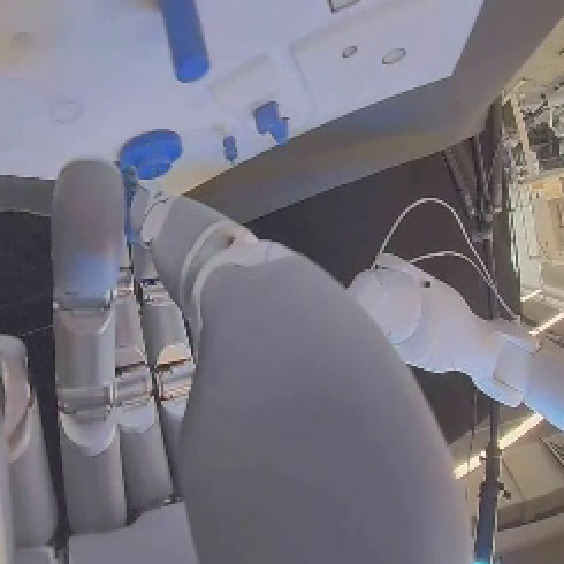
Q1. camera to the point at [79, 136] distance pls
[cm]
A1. 20.6 centimetres

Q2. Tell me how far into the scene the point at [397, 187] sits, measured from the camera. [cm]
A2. 73.2 centimetres

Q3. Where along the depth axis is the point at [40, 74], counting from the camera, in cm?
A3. 13.0 centimetres

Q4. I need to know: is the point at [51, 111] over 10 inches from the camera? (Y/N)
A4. N

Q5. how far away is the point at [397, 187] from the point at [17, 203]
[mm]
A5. 747 millimetres

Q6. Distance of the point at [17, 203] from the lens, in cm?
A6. 24.5 centimetres

